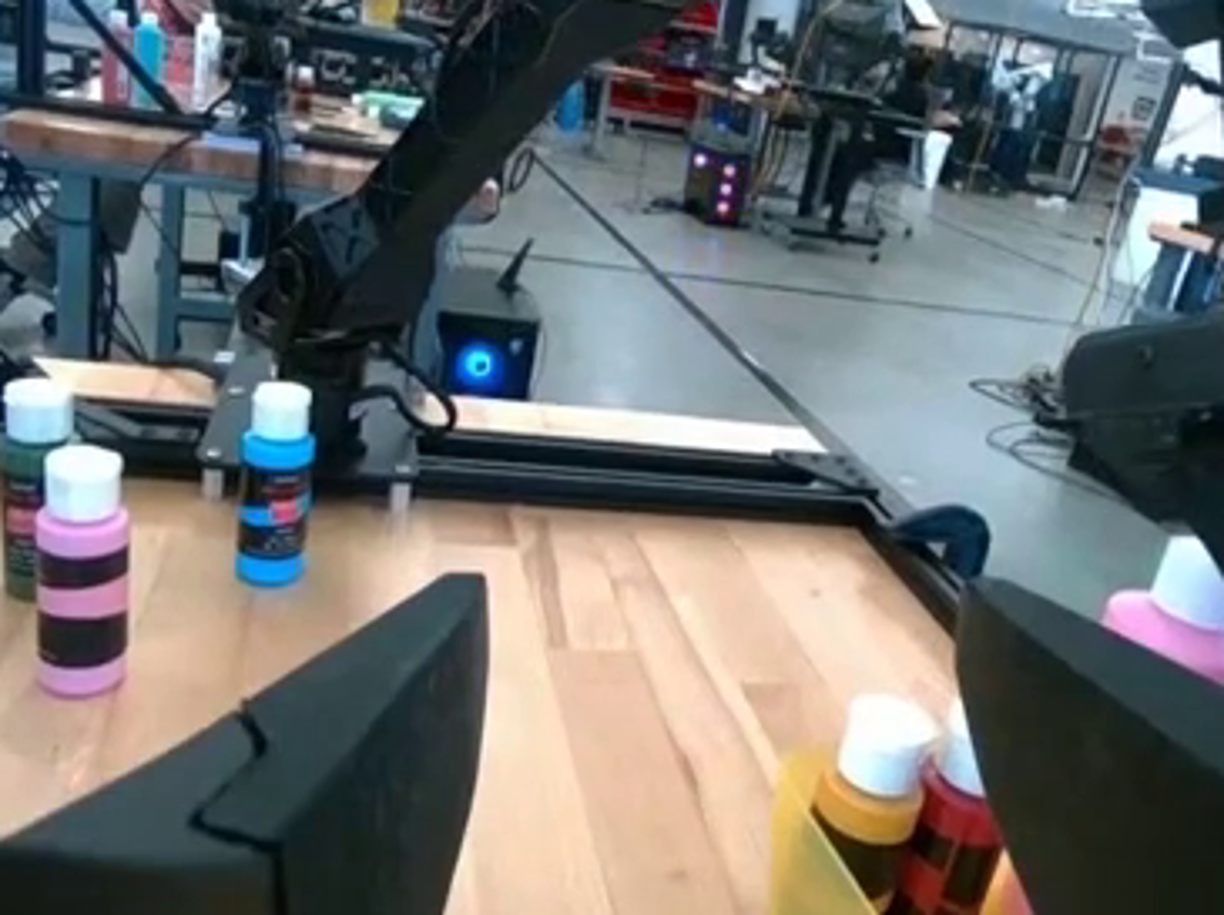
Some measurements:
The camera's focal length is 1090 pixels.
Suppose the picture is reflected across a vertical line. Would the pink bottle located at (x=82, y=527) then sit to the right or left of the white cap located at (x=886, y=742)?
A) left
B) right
B
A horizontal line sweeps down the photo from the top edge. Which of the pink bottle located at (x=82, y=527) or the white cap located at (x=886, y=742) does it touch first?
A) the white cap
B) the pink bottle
B
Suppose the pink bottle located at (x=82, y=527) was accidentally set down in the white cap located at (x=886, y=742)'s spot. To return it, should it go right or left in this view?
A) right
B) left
B
